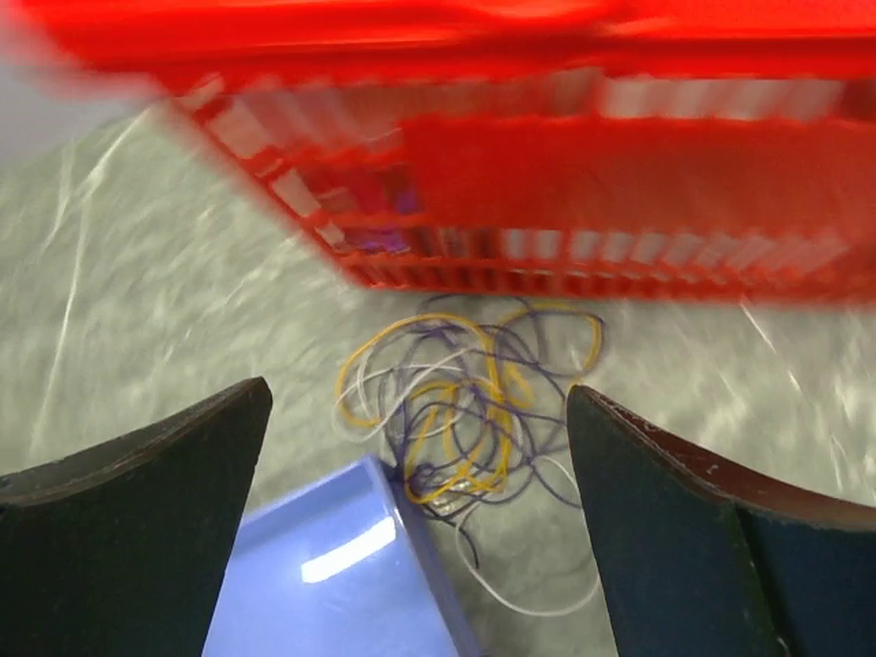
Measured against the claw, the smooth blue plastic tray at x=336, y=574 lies left.
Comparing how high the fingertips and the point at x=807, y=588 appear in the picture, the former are higher.
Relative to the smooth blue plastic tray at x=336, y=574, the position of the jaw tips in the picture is higher.
